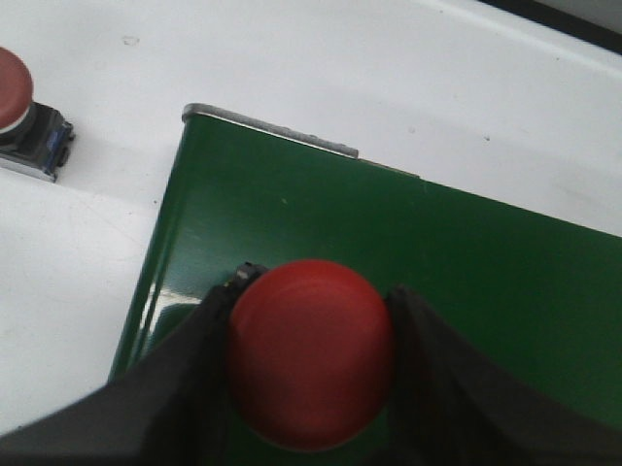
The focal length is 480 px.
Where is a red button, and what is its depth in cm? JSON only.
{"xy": [309, 351], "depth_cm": 10.4}
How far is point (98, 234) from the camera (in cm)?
25.4
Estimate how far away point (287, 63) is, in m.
0.304
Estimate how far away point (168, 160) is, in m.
0.271
